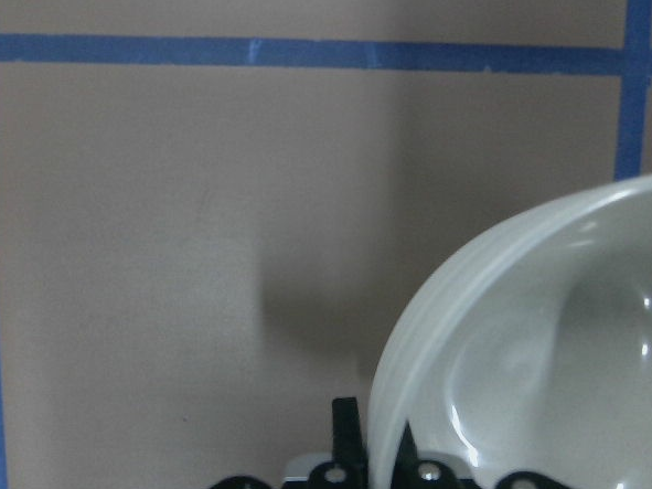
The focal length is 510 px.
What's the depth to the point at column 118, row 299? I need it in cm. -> Estimated at 19.2 centimetres.
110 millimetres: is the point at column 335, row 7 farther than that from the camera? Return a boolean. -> True
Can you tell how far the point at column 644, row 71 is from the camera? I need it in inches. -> Around 7.4 inches.
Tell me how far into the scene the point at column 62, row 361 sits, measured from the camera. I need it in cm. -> Its depth is about 19.4 centimetres.
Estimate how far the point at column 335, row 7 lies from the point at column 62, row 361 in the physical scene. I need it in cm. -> Somewhere around 16.6 centimetres.
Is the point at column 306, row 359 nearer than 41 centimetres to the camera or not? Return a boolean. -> True
